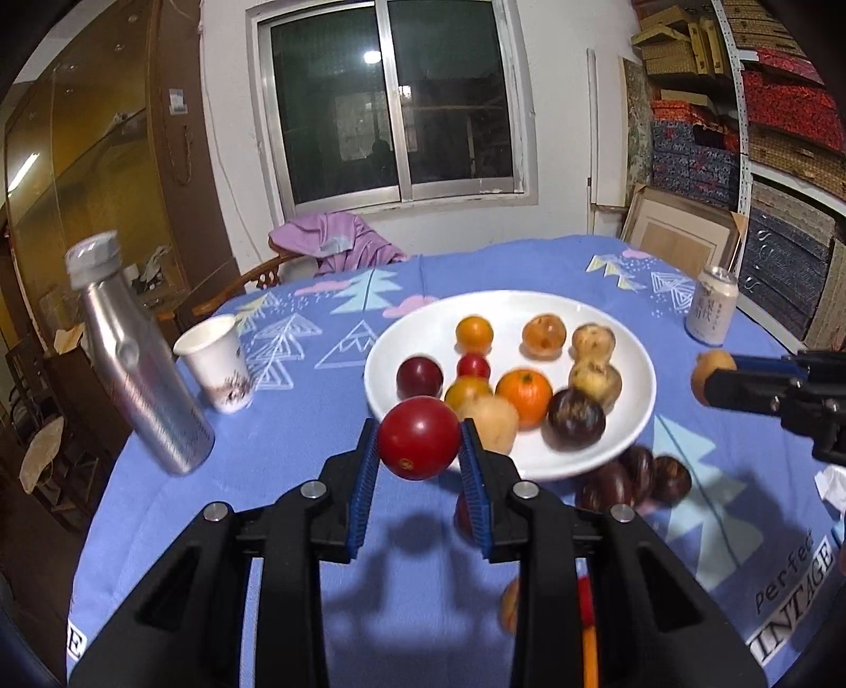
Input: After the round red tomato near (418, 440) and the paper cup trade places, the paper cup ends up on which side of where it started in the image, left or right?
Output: Right
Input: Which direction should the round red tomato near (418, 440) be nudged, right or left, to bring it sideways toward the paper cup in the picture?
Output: Left
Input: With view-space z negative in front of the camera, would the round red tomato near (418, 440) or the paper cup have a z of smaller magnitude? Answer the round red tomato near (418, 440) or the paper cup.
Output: The round red tomato
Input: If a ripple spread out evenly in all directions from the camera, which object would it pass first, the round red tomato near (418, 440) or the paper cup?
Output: The round red tomato
